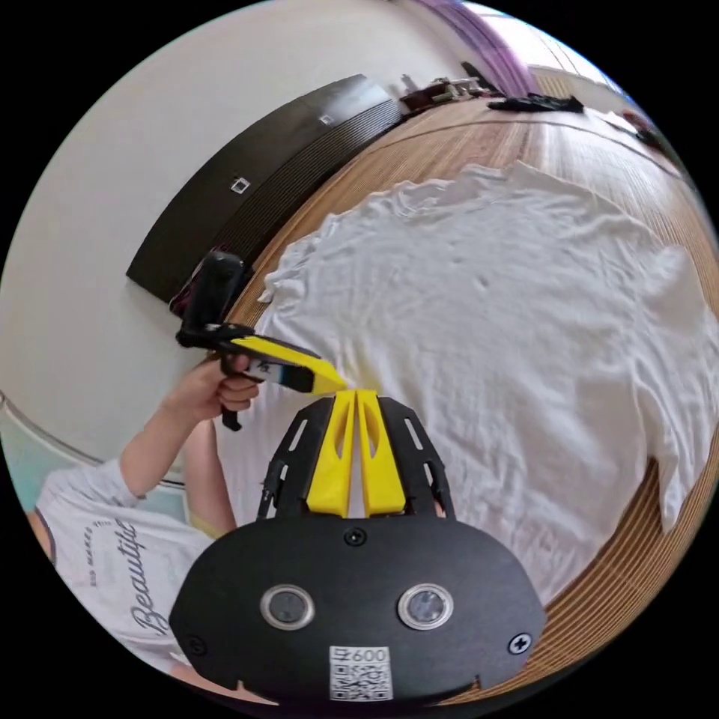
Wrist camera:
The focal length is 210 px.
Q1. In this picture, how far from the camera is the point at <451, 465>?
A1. roughly 12.9 cm

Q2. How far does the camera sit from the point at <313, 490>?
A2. roughly 6.2 cm

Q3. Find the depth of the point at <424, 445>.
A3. roughly 7.8 cm

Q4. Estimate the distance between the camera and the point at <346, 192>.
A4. roughly 45.9 cm

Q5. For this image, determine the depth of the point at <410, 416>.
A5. roughly 9.2 cm

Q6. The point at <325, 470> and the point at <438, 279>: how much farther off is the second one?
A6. roughly 11.9 cm

